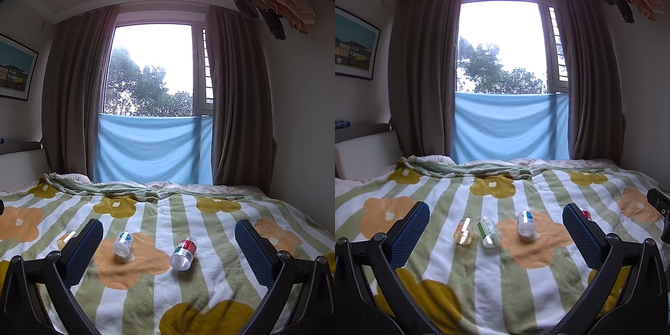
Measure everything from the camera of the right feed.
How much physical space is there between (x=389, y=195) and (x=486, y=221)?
49.0 centimetres

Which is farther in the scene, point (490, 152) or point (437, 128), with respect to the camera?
point (490, 152)

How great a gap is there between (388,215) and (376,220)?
61mm

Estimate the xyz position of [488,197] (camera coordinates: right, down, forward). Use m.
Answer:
(-0.067, 0.147, 0.767)

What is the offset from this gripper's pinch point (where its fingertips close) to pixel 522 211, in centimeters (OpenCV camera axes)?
(7.9, 13.8, 43.8)

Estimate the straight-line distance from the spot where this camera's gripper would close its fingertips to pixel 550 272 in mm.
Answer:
374

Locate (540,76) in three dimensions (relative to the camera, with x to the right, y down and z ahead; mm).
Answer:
(372, -864, 1308)

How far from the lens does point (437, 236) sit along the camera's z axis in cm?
49.1

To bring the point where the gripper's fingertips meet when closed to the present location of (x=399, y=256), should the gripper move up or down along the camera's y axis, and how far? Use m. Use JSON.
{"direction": "down", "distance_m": 0.025}

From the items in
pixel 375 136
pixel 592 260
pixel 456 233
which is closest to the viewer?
pixel 592 260

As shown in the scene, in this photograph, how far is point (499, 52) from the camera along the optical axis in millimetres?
1207

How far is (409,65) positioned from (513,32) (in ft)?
3.409

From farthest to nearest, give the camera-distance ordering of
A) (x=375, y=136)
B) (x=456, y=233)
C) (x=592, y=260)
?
(x=375, y=136) → (x=456, y=233) → (x=592, y=260)

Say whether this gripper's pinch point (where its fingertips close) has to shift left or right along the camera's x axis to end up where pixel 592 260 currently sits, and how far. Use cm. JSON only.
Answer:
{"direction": "right", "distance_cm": 5.6}

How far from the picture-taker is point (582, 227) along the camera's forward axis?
0.281 feet

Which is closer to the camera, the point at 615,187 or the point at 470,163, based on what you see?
the point at 615,187

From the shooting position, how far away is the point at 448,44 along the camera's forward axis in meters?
0.956

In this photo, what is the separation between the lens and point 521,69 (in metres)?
1.277

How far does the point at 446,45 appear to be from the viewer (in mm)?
956

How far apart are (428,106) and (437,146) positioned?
0.332 meters

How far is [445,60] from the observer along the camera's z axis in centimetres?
100.6

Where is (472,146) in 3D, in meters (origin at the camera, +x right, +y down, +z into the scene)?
(-0.277, -0.194, 1.426)

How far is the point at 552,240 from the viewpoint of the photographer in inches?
18.78

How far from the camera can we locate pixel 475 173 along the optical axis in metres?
0.985

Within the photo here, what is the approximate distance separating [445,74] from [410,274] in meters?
1.296

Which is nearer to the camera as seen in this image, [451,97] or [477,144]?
[451,97]

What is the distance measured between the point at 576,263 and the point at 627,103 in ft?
4.786
